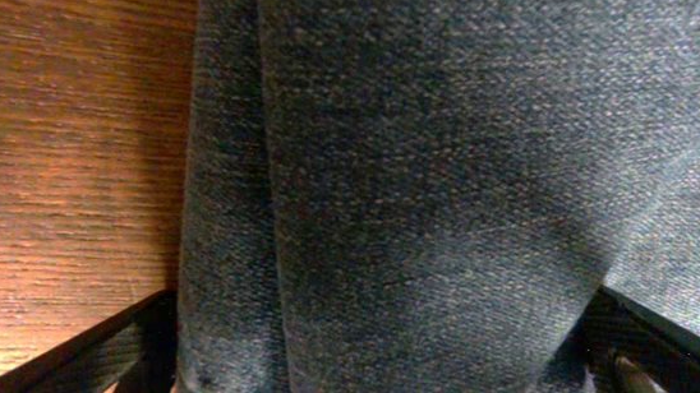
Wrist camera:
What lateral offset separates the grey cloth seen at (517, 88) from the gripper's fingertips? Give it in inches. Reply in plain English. Close to 1.0 in to the right.
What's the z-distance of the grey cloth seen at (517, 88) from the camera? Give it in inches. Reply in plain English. It's roughly 3.0 in from the lens.
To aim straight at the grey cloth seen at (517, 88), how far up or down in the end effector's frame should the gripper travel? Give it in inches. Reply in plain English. Around 2.0 in up, I think.
